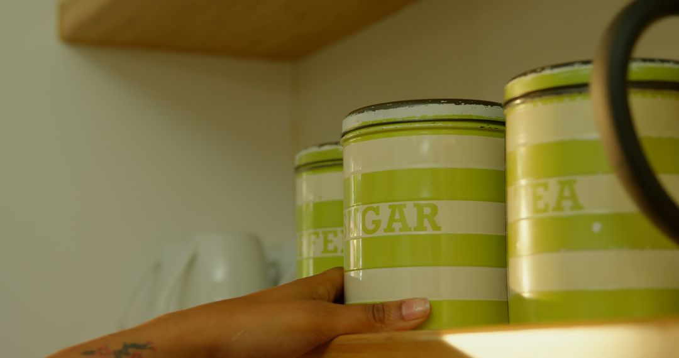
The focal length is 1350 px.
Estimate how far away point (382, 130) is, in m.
0.931
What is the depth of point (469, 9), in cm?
134.3
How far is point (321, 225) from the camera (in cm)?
109.9
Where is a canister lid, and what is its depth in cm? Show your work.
Pixel: (423, 112)
Edges: (344, 119), (502, 107)
Span in pixels = sqrt((502 - 344)^2 + (119 - 107)^2) = 158 px
True span ≈ 10.8 cm
Depth = focal length * true span / span in pixels = 1350 * 10.8 / 158 = 92.3 cm
